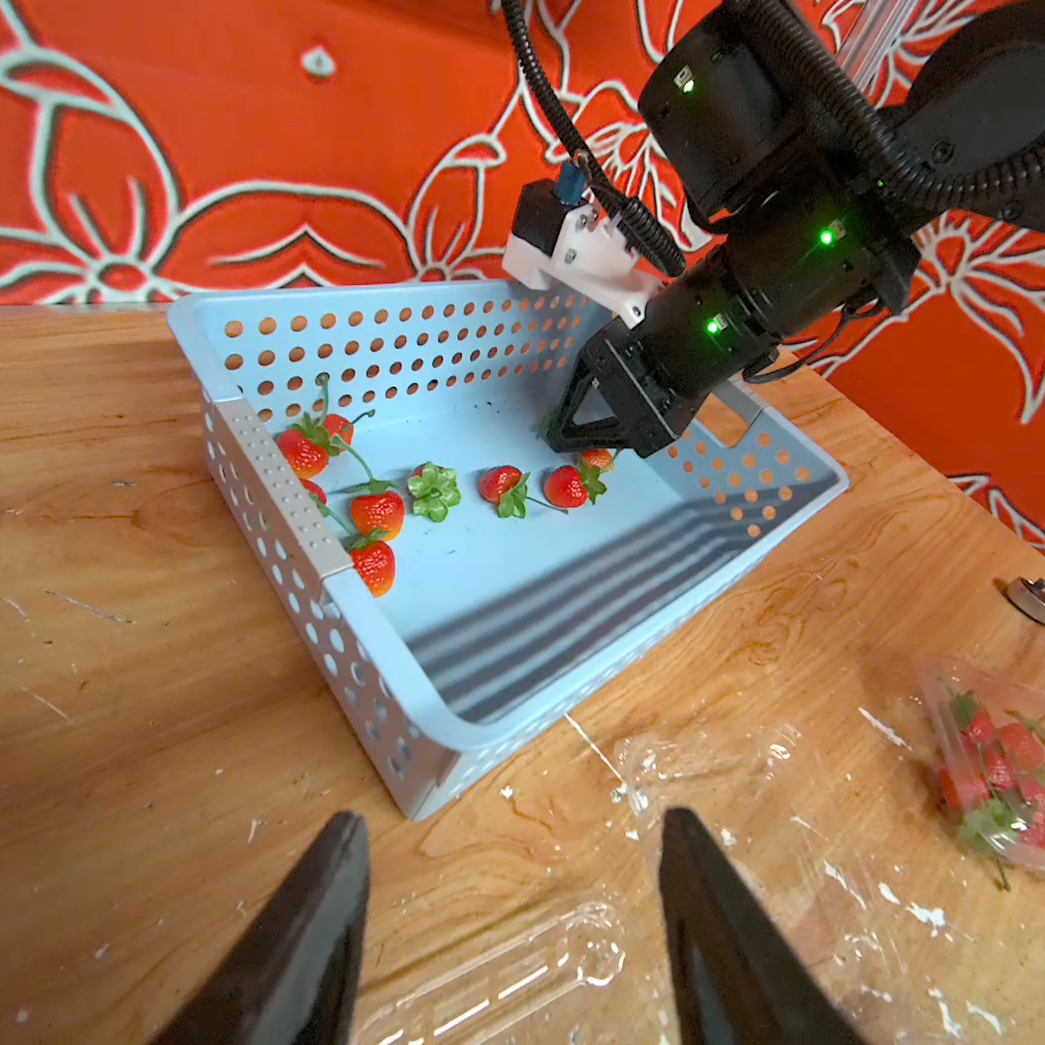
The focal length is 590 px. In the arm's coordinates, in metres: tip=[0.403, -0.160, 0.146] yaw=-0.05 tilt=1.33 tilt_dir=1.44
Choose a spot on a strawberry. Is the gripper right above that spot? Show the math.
Strawberry: at (1018, 738)
Going straight down, the gripper lands at: (385, 1012)
Gap right in the image ≈ 0.300 m
Gap up in the image ≈ 0.112 m
Image right, in the arm's axes = (cos(yaw), sin(yaw)) = (cos(-0.05), sin(-0.05)) = (0.999, -0.050)
Image up, in the arm's axes = (-sin(yaw), cos(yaw)) = (0.050, 0.999)
Move = gap right × image right + gap up × image up = 0.300 × (0.999, -0.050) + 0.112 × (0.050, 0.999) = (0.305, 0.097) m
Goal = tip + move = (0.403, -0.160) + (0.305, 0.097) = (0.708, -0.063) m
Length of the move = √(0.305² + 0.097²) = 0.320 m
Lined up (within 0.02 m)? 0.320 ≥ 0.02, so no
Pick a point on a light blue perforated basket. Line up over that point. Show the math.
Light blue perforated basket: at (518, 611)
Going straight down, the gripper lands at: (385, 1012)
Gap right in the image ≈ 0.041 m
Gap up in the image ≈ 0.148 m
Image right, in the arm's axes = (cos(yaw), sin(yaw)) = (cos(-0.05), sin(-0.05)) = (0.999, -0.050)
Image up, in the arm's axes = (-sin(yaw), cos(yaw)) = (0.050, 0.999)
Move = gap right × image right + gap up × image up = 0.041 × (0.999, -0.050) + 0.148 × (0.050, 0.999) = (0.048, 0.146) m
Goal = tip + move = (0.403, -0.160) + (0.048, 0.146) = (0.451, -0.014) m
Length of the move = √(0.048² + 0.146²) = 0.154 m
Lined up to begin with (within 0.02 m)? 0.154 ≥ 0.02, so no
